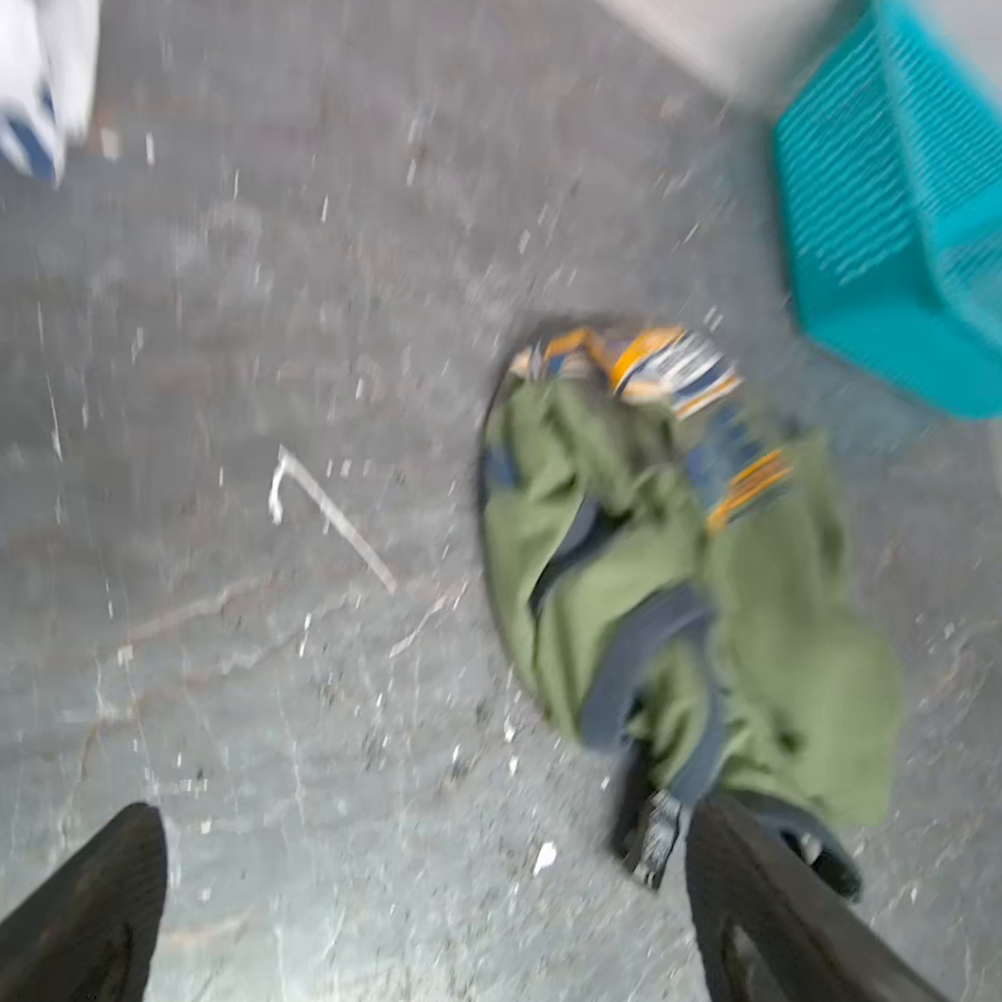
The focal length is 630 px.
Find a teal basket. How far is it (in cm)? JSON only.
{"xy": [931, 247], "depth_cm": 39.4}
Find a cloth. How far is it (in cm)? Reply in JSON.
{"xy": [686, 633], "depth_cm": 29.3}
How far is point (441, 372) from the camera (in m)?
0.306
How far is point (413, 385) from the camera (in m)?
0.294
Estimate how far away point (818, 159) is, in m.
0.481
